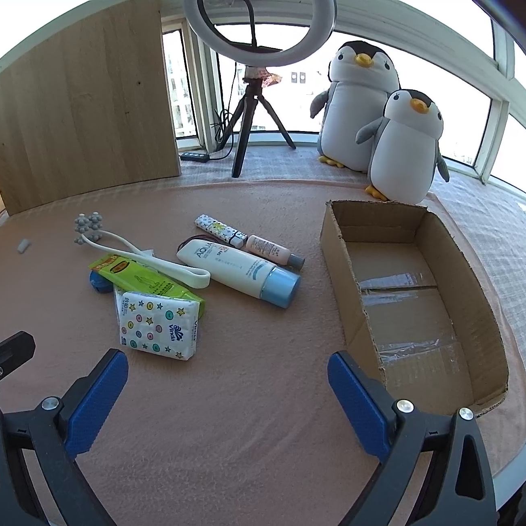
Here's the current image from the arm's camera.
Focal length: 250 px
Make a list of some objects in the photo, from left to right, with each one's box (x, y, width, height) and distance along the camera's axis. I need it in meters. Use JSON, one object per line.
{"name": "white handled massager", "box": [74, 212, 136, 76], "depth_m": 0.345}
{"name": "green plastic packet", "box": [89, 254, 116, 64], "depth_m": 0.277}
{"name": "blue round object", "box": [89, 271, 24, 22], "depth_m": 0.289}
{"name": "white patterned tissue pack", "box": [115, 287, 84, 74], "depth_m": 0.219}
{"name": "white tube with blue cap", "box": [177, 239, 123, 69], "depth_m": 0.256}
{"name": "white patterned small tube", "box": [194, 214, 54, 34], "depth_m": 0.318}
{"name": "black tripod", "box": [216, 77, 80, 101], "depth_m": 0.379}
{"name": "penguin plush toy", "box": [356, 89, 94, 115], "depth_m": 0.279}

